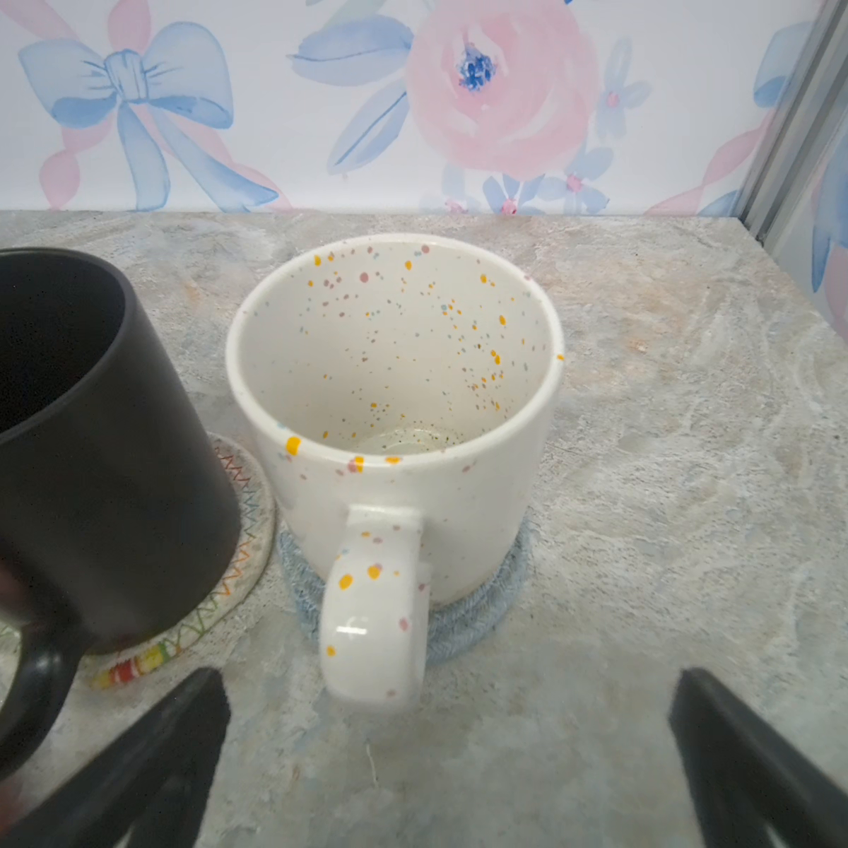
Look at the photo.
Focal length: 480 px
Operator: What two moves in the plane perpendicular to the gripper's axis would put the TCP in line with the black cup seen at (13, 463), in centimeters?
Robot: 9.9 left / 3.4 up
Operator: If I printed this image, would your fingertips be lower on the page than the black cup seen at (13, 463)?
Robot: yes
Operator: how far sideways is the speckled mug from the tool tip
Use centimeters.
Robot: 2.5 left
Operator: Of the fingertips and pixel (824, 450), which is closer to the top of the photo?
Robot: pixel (824, 450)
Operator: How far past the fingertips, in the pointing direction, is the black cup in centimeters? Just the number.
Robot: 2.7
